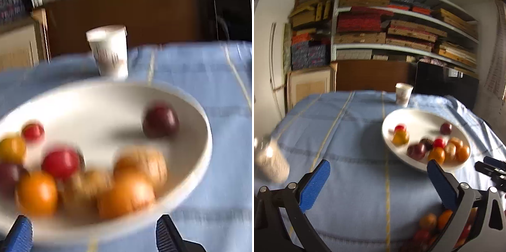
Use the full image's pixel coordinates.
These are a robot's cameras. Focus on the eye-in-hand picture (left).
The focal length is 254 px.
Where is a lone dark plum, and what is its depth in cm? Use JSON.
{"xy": [160, 121], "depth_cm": 25.0}
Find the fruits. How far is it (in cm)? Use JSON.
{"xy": [90, 180], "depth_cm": 19.6}
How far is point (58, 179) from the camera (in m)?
0.209
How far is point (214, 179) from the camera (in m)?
0.218
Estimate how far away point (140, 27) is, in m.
1.112
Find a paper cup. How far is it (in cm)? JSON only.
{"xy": [108, 52], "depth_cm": 41.7}
